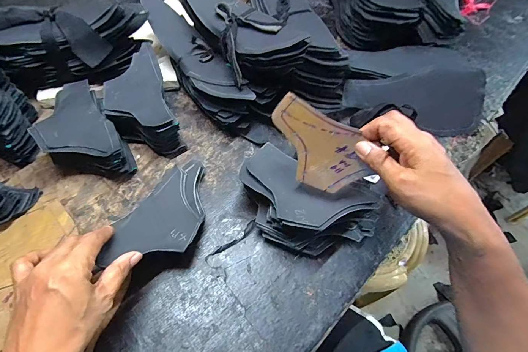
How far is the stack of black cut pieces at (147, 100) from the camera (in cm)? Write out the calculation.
Edge pixels: (143, 43), (181, 153)
Real size ~ 17.2 cm
Size in the image = sqrt((181 - 143)**2 + (153 - 43)**2) = 116 px
Focal length ~ 300 px
Distance from the camera = focal length * real size / size in the image = 300 * 17.2 / 116 = 44.5 cm
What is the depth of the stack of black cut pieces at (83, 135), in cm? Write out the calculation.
Edge pixels: (65, 85), (125, 178)
Real size ~ 15.5 cm
Size in the image = sqrt((125 - 65)**2 + (178 - 85)**2) = 111 px
Distance from the camera = focal length * real size / size in the image = 300 * 15.5 / 111 = 41.9 cm
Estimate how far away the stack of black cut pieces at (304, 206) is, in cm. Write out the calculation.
Edge pixels: (239, 176), (373, 233)
Real size ~ 18.0 cm
Size in the image = sqrt((373 - 239)**2 + (233 - 176)**2) = 146 px
Distance from the camera = focal length * real size / size in the image = 300 * 18.0 / 146 = 37.0 cm
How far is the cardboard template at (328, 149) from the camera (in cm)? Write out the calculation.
Edge pixels: (290, 92), (334, 193)
Real size ~ 11.6 cm
Size in the image = sqrt((334 - 290)**2 + (193 - 92)**2) = 110 px
Distance from the camera = focal length * real size / size in the image = 300 * 11.6 / 110 = 31.6 cm
